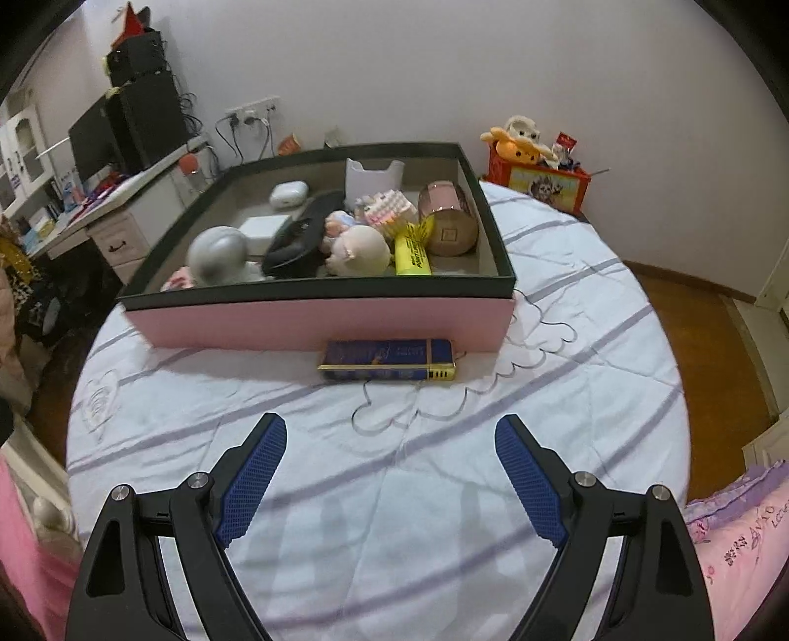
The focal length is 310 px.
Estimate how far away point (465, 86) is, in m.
0.764
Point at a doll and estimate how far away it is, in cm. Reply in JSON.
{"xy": [358, 249], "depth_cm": 18.6}
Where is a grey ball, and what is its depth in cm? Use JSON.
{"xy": [217, 256], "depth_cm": 17.3}
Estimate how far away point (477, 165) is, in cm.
101.4
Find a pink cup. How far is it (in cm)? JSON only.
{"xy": [447, 217], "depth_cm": 20.9}
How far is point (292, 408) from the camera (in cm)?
17.1
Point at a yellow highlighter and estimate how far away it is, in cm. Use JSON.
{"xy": [412, 254], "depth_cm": 21.3}
